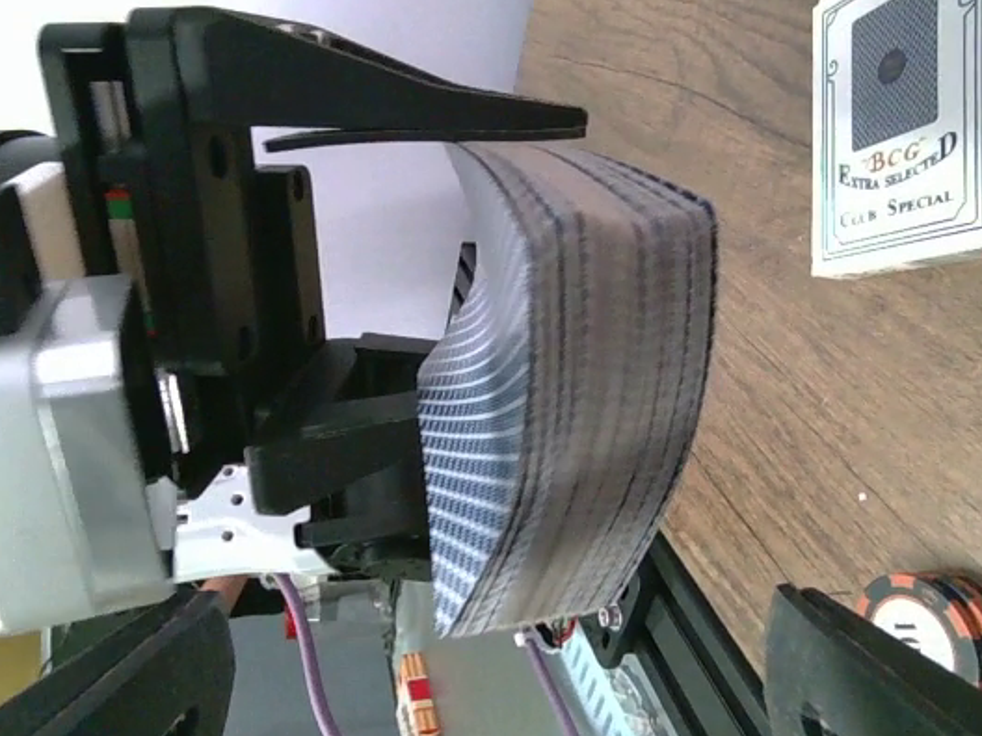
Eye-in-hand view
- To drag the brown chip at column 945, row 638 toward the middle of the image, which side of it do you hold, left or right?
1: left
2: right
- 1
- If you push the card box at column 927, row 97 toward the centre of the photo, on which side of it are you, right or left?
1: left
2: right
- 2
